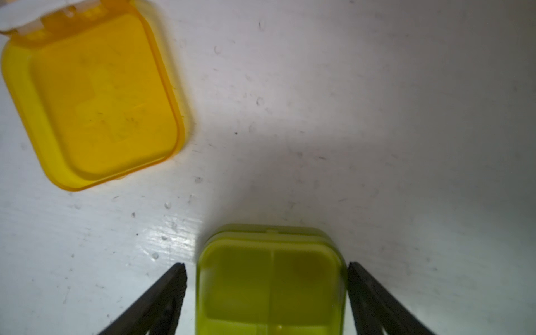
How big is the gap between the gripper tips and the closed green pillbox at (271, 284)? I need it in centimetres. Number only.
1.0
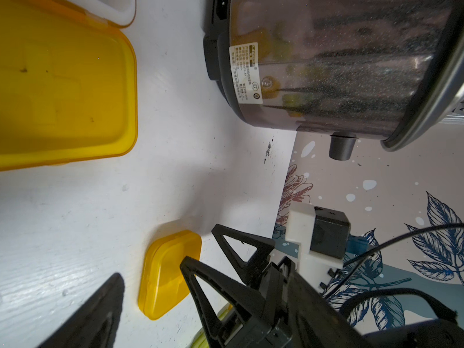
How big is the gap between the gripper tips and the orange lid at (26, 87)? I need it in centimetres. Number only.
12.2
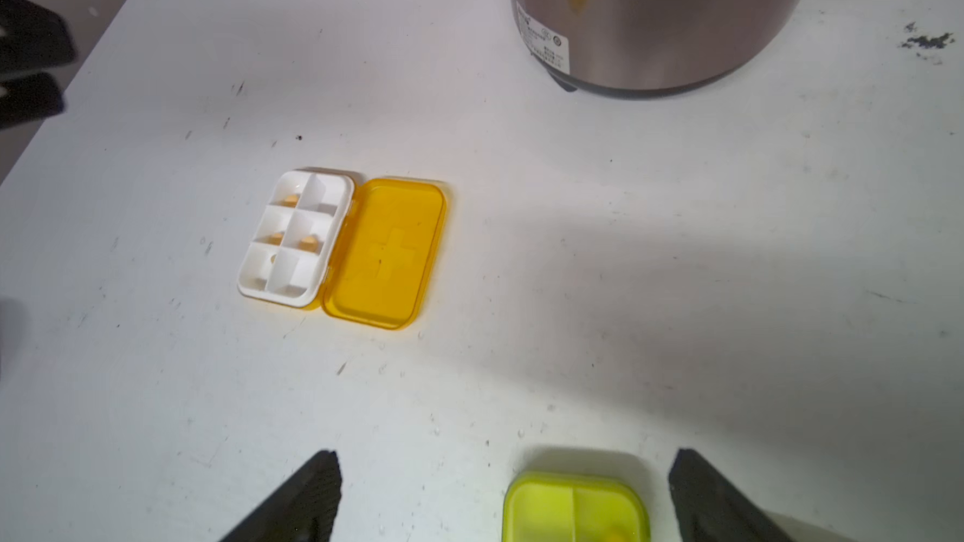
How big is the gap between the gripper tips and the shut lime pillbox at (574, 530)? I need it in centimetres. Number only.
10.9
